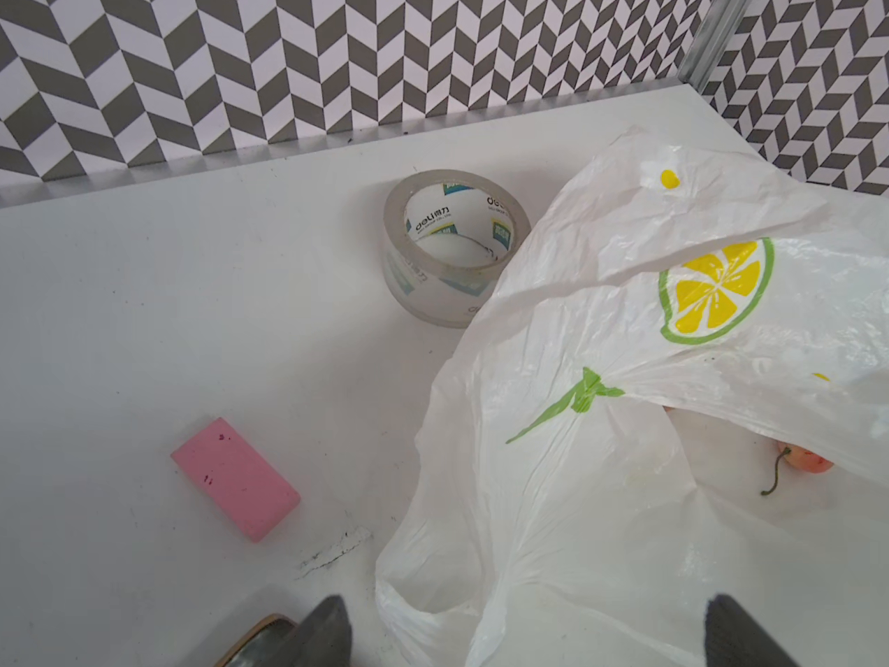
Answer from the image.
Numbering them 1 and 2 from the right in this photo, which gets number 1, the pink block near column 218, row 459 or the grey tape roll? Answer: the grey tape roll
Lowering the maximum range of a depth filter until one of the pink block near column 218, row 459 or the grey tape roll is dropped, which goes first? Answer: the grey tape roll
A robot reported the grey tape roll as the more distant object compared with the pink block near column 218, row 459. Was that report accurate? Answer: yes
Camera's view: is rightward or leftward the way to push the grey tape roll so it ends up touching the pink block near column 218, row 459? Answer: leftward
